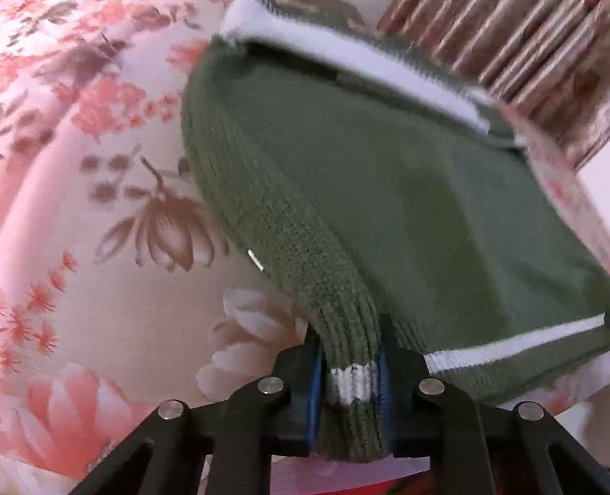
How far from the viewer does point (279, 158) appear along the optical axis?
0.183m

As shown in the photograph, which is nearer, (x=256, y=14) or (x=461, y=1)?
(x=256, y=14)

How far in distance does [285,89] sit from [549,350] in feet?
0.887

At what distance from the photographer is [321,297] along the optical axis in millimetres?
111

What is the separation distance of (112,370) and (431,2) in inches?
60.74

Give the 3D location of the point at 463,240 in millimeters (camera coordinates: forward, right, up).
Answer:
(199, 105, 4)

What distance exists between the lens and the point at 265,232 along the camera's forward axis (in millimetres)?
126

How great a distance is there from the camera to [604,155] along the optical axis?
0.479 metres

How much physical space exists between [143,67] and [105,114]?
0.209 feet

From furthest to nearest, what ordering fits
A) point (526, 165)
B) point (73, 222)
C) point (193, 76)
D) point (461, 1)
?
point (461, 1) → point (526, 165) → point (193, 76) → point (73, 222)

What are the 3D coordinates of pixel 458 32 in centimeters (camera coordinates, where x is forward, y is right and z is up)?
(86.3, 51.2, 75.4)

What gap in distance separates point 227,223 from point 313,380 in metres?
0.076

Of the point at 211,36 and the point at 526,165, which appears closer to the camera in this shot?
the point at 211,36

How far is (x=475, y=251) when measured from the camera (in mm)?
197

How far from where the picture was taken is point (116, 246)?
0.435 ft

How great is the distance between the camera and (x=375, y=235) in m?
0.176

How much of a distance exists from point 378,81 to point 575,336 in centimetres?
28.3

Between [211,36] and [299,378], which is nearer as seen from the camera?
[299,378]

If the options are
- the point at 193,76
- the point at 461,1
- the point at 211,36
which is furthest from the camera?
the point at 461,1

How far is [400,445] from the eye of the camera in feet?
0.202

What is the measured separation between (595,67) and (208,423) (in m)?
0.952

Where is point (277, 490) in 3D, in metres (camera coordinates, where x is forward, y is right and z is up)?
(0.102, -0.014, -0.095)

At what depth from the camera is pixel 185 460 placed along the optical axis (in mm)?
59
